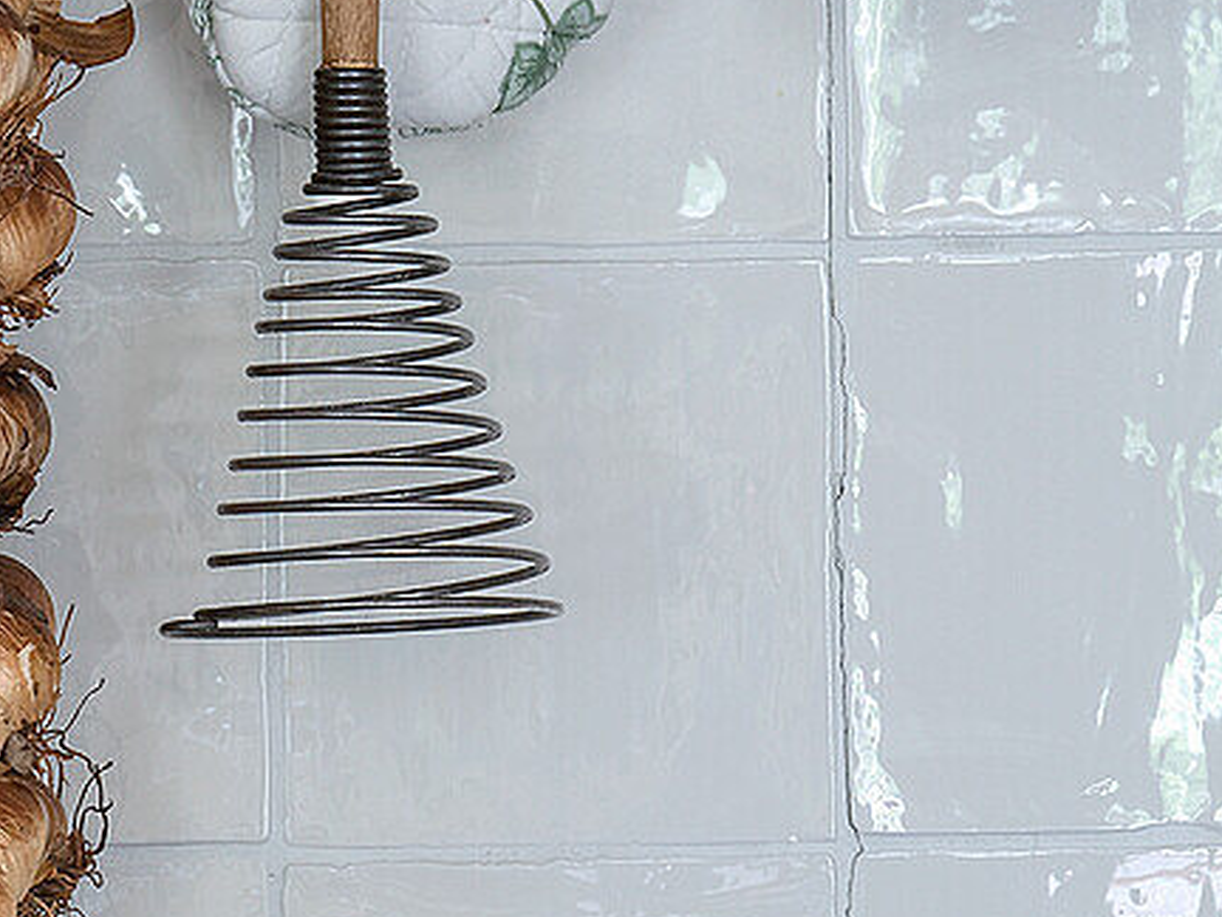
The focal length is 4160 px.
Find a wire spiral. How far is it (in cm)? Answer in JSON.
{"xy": [369, 420], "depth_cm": 100.4}
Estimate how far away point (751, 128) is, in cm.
102.1
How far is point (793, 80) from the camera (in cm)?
102.1
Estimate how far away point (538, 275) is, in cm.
101.7
